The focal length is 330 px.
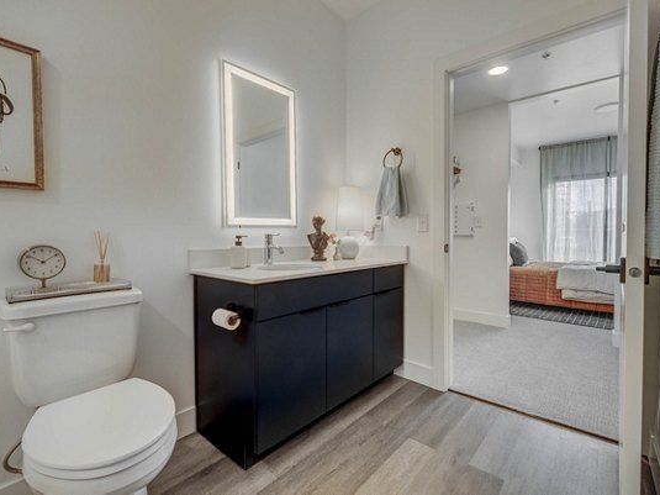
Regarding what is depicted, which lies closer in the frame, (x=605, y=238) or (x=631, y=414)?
(x=631, y=414)

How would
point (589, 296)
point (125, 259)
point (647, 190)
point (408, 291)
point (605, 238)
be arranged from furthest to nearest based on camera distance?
point (605, 238) → point (589, 296) → point (408, 291) → point (125, 259) → point (647, 190)

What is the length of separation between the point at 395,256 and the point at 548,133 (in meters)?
4.45

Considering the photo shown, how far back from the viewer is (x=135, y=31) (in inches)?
61.0

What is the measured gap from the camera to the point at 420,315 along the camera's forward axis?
221cm

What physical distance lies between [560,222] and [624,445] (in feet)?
18.7

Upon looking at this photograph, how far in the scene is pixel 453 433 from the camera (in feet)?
5.41

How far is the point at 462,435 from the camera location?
1.64 m

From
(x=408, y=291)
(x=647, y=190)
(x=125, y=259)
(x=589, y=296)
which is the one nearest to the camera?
(x=647, y=190)

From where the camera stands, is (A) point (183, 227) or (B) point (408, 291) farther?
(B) point (408, 291)

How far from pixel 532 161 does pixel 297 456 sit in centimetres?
639

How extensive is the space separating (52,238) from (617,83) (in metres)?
4.54

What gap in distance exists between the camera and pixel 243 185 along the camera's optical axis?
1966mm

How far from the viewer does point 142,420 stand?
1042 millimetres

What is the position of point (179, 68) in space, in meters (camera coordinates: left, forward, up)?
(0.75, 1.69, 0.89)

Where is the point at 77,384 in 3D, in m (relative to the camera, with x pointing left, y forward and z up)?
(0.90, 1.23, -0.49)

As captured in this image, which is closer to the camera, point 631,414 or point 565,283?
point 631,414

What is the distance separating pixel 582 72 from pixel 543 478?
3136 mm

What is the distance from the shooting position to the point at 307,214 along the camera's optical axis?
236 cm

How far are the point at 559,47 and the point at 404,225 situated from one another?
178 cm

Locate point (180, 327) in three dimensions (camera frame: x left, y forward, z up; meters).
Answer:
(0.75, 1.72, -0.41)

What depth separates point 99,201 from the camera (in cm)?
146

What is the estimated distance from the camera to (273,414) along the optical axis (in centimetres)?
147
